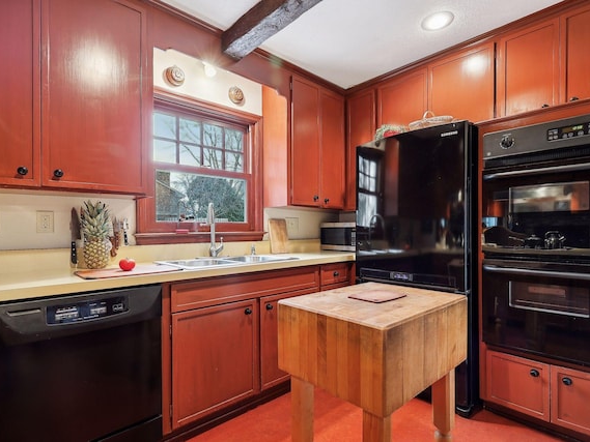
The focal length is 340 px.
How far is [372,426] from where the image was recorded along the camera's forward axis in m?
1.07

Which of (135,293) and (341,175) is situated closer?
(135,293)

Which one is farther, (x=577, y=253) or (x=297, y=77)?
(x=297, y=77)

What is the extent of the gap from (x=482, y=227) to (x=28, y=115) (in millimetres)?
2458

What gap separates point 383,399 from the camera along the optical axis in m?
1.03

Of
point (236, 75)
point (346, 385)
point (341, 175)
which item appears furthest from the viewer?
point (341, 175)

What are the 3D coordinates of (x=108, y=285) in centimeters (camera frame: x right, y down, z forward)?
(-83, 29, 149)

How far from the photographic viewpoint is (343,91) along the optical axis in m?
3.21

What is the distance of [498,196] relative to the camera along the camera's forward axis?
199cm

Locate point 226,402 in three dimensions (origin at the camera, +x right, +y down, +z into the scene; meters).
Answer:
(-0.39, 1.04, 1.92)

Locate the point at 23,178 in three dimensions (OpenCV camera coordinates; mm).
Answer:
(-1215, -190, 1494)

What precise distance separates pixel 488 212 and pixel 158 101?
2.31 metres

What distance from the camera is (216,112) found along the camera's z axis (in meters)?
2.67

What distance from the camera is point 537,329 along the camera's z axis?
1.85 metres

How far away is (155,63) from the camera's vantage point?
231 cm

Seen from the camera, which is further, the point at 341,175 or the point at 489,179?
the point at 341,175

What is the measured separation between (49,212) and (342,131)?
7.90 ft

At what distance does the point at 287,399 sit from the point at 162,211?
155 cm

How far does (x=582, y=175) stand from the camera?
171 cm

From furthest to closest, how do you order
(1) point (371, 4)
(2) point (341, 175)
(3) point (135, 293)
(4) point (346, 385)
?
(2) point (341, 175), (1) point (371, 4), (3) point (135, 293), (4) point (346, 385)

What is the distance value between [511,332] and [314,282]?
4.03 ft

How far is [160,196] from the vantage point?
7.87 feet

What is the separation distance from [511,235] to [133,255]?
229 centimetres
